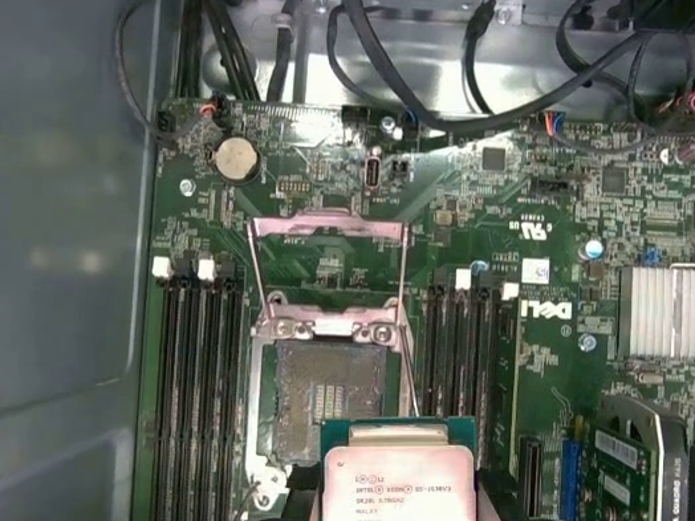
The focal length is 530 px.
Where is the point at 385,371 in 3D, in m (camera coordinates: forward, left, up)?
(0.244, -0.018, -0.052)

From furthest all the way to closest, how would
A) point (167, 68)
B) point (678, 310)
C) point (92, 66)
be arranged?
1. point (167, 68)
2. point (678, 310)
3. point (92, 66)

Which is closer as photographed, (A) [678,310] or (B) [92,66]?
(B) [92,66]

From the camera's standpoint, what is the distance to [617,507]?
0.19 m

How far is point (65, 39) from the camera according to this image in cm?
19.1

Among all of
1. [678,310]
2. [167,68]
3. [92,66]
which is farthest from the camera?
[167,68]

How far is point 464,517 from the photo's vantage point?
5.38 inches

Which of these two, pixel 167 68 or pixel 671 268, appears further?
pixel 167 68

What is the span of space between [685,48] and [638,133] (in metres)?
0.04

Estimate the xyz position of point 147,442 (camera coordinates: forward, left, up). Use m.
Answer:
(0.249, 0.095, -0.087)

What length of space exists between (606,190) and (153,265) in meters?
0.22

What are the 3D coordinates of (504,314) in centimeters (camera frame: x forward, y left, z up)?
(23.3, -7.1, -2.5)

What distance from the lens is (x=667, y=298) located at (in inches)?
9.23

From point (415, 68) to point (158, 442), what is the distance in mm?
225

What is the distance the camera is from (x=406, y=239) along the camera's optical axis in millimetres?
248

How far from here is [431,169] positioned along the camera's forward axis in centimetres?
25.5

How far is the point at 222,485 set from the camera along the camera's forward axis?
0.25 meters

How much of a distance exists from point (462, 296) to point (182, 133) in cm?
14.9

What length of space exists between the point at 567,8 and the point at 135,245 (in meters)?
0.25

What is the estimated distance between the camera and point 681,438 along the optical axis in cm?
17.3

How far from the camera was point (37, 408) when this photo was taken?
18.1 centimetres

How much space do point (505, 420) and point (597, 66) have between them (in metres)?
0.16

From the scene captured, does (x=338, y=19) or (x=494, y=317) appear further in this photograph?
(x=338, y=19)
